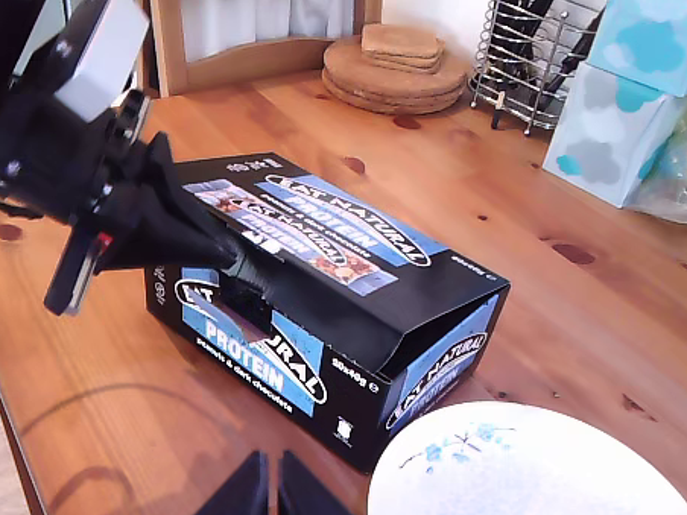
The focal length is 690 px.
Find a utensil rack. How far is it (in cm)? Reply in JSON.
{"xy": [522, 78], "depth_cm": 83.5}
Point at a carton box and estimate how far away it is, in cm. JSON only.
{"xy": [357, 318], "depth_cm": 40.6}
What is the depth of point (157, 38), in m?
0.843
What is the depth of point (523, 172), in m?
0.760
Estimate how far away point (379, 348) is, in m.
0.405
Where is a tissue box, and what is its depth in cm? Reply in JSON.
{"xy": [668, 28], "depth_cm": 61.5}
